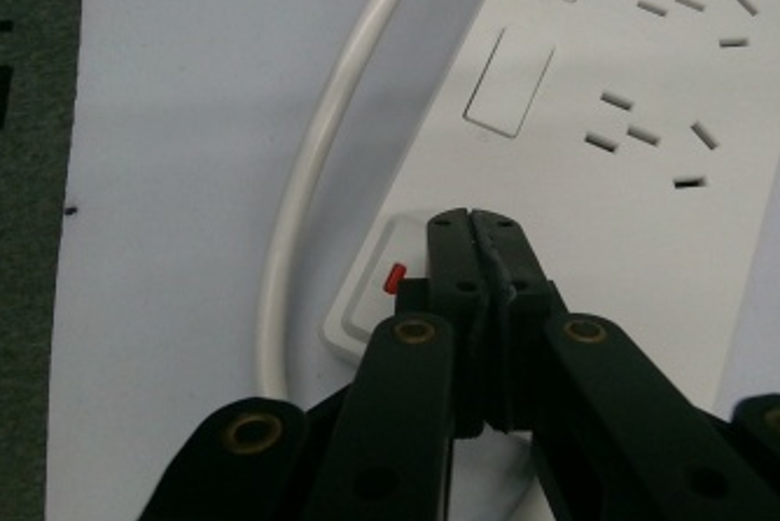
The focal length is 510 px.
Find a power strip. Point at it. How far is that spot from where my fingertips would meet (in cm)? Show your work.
Where the fingertips would meet: pixel (479, 259), depth ≈ 11.2 cm
Power strip: pixel (601, 132), depth ≈ 12.3 cm
Forward = object depth - fingertip depth = 12.3 - 11.2 = 1.1 cm
Right of the fingertips ≈ 3.1 cm
Down from the fingertips ≈ -3.1 cm
Straight-line distance = √(forward² + right² + down²) = √(1.1² + 3.1² + (-3.1)²) = 4.5 cm
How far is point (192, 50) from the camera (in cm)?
15.1
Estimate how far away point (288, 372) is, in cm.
12.8
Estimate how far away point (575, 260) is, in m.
0.114
